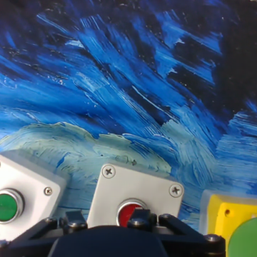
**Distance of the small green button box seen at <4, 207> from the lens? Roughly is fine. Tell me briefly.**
Depth: 266 mm.

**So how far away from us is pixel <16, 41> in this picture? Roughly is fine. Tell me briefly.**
Roughly 349 mm from the viewpoint.

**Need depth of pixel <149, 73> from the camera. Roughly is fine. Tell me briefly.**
Roughly 353 mm from the viewpoint.

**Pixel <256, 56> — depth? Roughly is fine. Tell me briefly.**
Approximately 356 mm.

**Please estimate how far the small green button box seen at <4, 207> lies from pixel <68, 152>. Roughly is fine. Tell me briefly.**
Looks like 100 mm.

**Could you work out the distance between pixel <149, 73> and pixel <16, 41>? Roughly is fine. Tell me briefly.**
Close to 150 mm.

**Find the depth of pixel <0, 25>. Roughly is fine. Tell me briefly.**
Roughly 349 mm.

